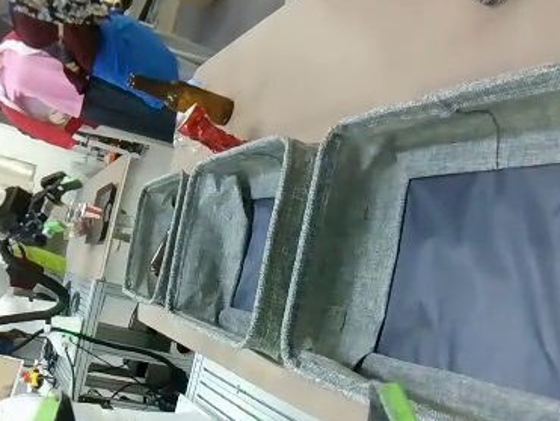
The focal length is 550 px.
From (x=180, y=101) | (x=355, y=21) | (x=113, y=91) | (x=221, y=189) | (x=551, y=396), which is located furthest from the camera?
(x=113, y=91)

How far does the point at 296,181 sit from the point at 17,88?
2621 millimetres

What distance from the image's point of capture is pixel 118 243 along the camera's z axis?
2.303 metres

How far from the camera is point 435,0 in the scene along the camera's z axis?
1.781ft

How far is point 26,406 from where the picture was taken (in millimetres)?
854

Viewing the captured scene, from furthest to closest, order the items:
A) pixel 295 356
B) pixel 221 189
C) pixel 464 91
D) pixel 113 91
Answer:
1. pixel 113 91
2. pixel 221 189
3. pixel 295 356
4. pixel 464 91

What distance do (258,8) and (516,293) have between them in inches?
136.68

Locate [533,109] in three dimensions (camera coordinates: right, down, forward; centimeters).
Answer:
(17.6, -7.2, 34.8)

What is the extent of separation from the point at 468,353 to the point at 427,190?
5.95 inches

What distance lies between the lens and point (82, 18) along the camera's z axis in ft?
6.834

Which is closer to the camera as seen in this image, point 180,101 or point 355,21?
point 355,21

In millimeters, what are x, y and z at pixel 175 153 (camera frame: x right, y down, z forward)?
(-233, -131, 1217)

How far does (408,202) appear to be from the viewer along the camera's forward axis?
1.614 ft

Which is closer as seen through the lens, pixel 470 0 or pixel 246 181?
pixel 470 0

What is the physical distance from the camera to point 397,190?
19.78 inches

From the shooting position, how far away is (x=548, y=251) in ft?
1.155

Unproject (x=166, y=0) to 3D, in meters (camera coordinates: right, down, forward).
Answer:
(-0.988, -1.943, 4.708)

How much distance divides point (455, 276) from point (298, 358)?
149 millimetres

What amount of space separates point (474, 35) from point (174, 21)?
4.809 meters

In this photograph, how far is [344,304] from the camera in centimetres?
50.3

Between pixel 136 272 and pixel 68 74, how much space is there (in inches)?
71.79

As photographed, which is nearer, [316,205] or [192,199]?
[316,205]

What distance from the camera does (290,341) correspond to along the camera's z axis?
1.532ft
